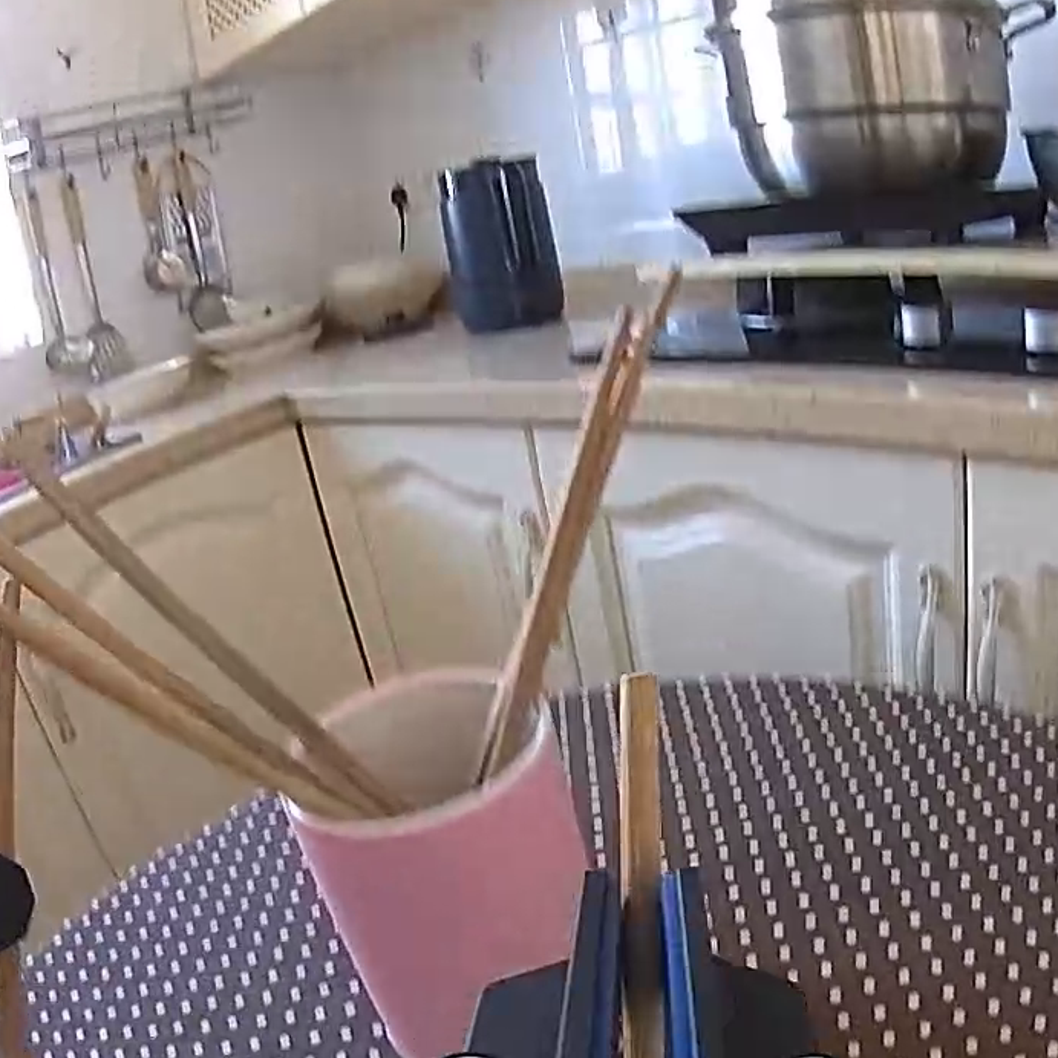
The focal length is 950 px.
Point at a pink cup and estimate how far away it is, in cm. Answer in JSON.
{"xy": [450, 894], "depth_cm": 23.8}
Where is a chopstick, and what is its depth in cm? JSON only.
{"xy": [68, 507], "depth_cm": 23.7}
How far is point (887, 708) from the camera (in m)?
0.434
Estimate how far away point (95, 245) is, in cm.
127.2
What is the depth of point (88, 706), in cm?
92.7
